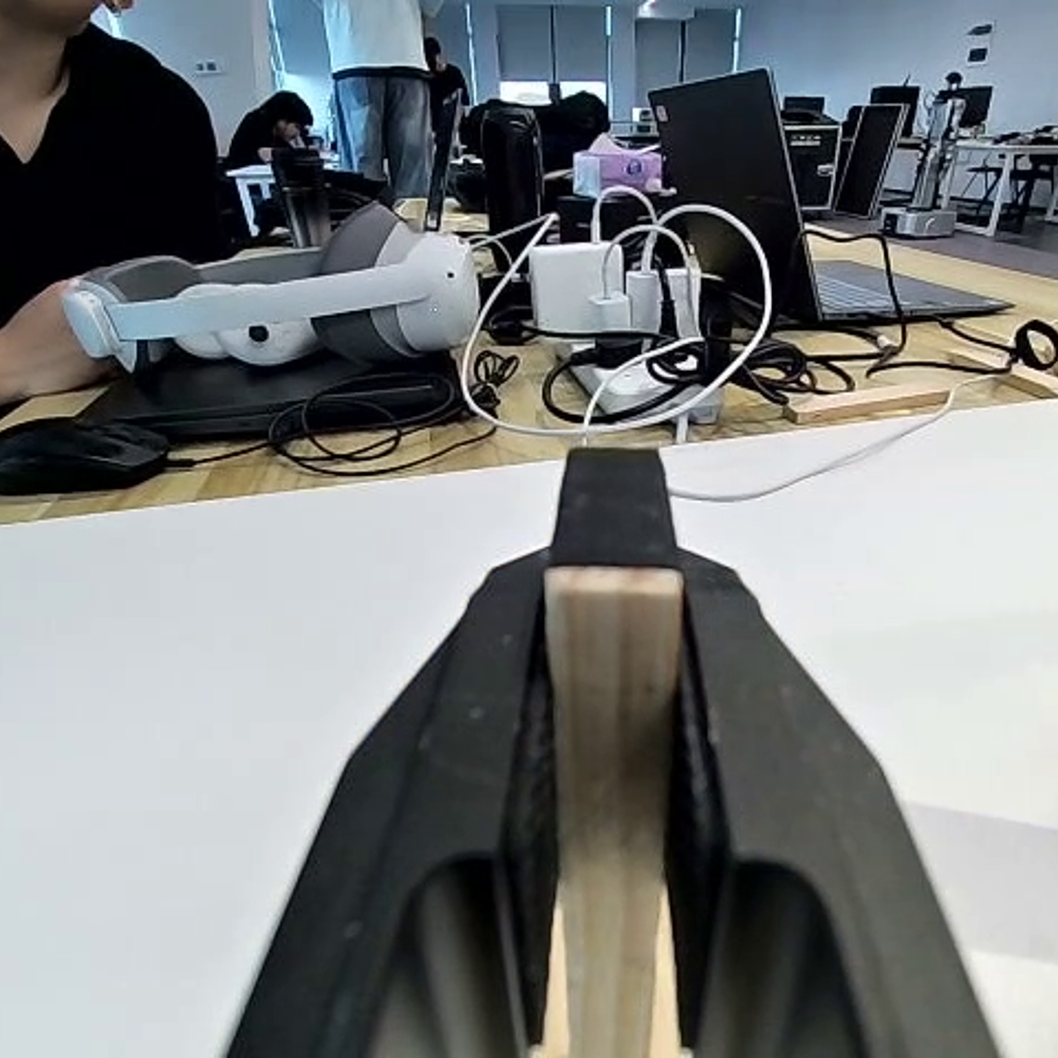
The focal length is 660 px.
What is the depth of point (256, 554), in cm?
33.1
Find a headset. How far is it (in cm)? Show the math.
Location: (386, 296)
Opposite edges: (88, 354), (472, 262)
Size in pixels = √((472 - 88)² + (354 - 262)²) = 395 px
Physical size ≈ 27.7 cm
Depth = focal length × physical size / size in pixels = 660 × 27.7 / 395 = 46.3 cm
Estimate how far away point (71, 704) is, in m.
0.246
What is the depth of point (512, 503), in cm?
37.1
